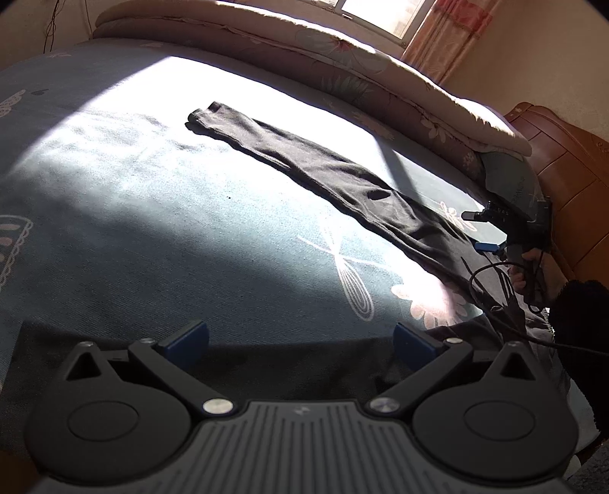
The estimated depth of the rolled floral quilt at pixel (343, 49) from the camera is 73.3 cm.
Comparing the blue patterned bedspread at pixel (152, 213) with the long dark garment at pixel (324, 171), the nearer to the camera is the blue patterned bedspread.
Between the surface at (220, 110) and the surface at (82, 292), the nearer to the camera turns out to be the surface at (82, 292).
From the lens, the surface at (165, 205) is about 25.3 cm away.
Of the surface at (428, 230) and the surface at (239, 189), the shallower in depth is the surface at (239, 189).
